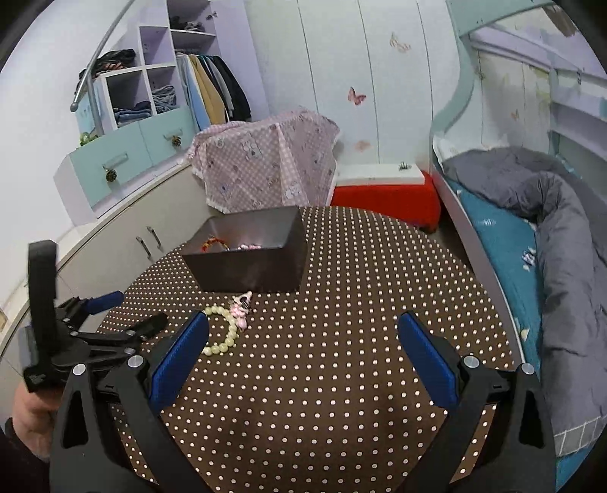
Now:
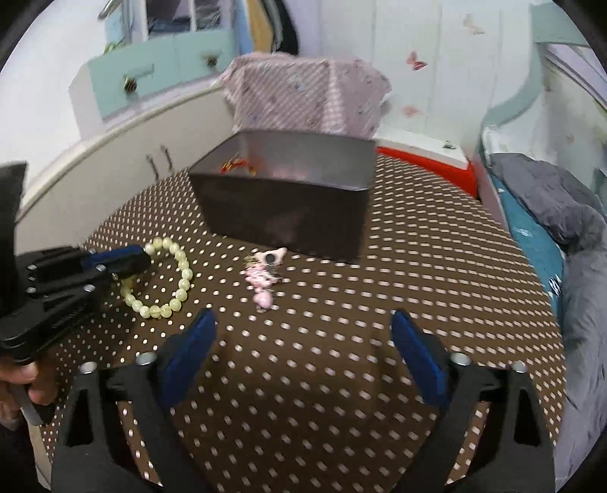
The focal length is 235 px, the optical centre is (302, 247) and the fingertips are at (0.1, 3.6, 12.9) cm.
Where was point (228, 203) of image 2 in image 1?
[212, 270]
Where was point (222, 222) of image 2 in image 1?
[210, 283]
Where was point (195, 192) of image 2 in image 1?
[187, 265]
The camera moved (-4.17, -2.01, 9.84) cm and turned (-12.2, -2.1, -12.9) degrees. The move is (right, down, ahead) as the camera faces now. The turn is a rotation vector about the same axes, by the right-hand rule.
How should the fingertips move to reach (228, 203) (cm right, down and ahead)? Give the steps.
In image 1: (212, 270)
Lens distortion: small
Without the rotation = (212, 270) rotated by (12.2, 2.1, 12.9) degrees = (224, 200)
Disparity in x = 224 - 228 = -4 px, too small to triangulate
Estimated depth ≈ 17.6 cm
Right of the camera ≈ -5.8 cm
Down from the camera ≈ -3.4 cm
Offset = (right, down, depth) - fingertips = (-5.8, -3.4, 17.6) - (0.1, 3.6, 12.9) = (-5.9, -7.0, 4.7) cm
Would closing now pinch that exact spot? no
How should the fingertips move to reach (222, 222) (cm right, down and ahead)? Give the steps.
In image 1: (210, 283)
Lens distortion: small
Without the rotation = (210, 283) rotated by (12.2, 2.1, 12.9) degrees = (220, 213)
Disparity in y = 213 - 222 = -9 px, too small to triangulate
Estimated depth ≈ 19.5 cm
Right of the camera ≈ -6.9 cm
Down from the camera ≈ -2.2 cm
Offset = (right, down, depth) - fingertips = (-6.9, -2.2, 19.5) - (0.1, 3.6, 12.9) = (-7.0, -5.8, 6.6) cm
Would closing now pinch that exact spot? no
